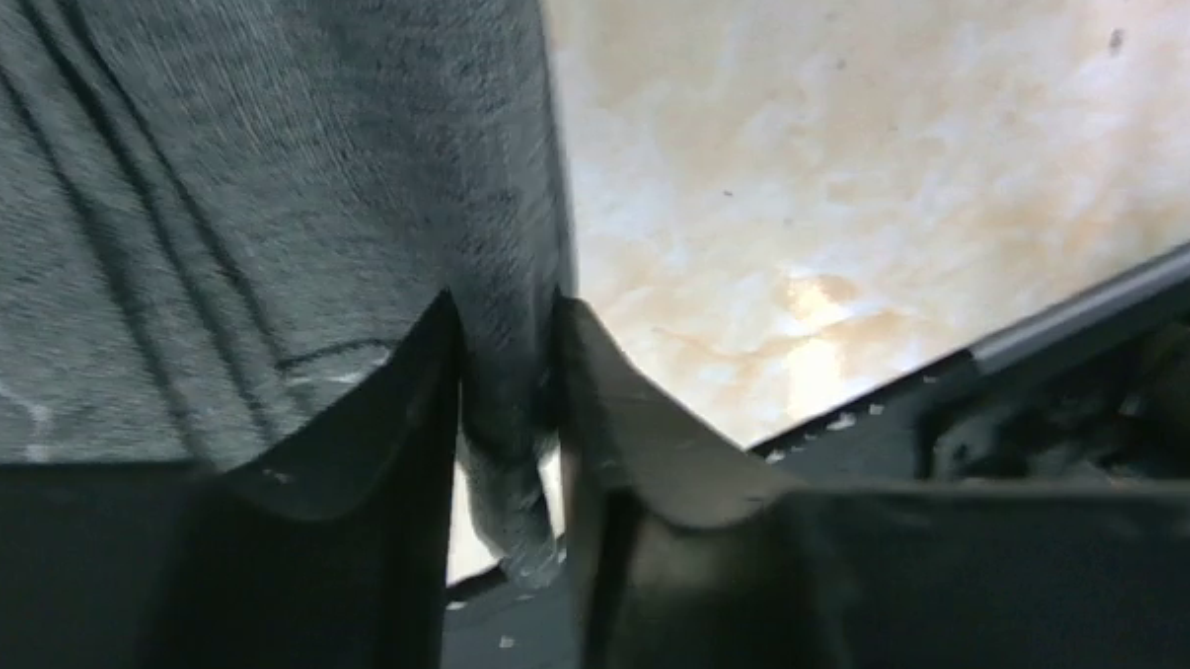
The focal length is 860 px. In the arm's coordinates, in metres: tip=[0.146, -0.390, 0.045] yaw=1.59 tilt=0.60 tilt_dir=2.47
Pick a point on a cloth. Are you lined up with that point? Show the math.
Cloth: at (109, 99)
Spot straight below the gripper: (446, 243)
Error right in the picture ≈ -0.058 m
Error up in the picture ≈ 0.037 m
Picture right, in the arm's axes = (cos(yaw), sin(yaw)) = (cos(1.59), sin(1.59)) = (-0.019, 1.000)
Picture up, in the arm's axes = (-sin(yaw), cos(yaw)) = (-1.000, -0.019)
Move = error right × picture right + error up × picture up = -0.058 × (-0.019, 1.000) + 0.037 × (-1.000, -0.019) = (-0.036, -0.059) m
Goal = tip + move = (0.146, -0.390) + (-0.036, -0.059) = (0.110, -0.449) m
Length of the move = √((-0.036)² + (-0.059)²) = 0.069 m
Lined up (within 0.02 m)? 0.069 ≥ 0.02, so no
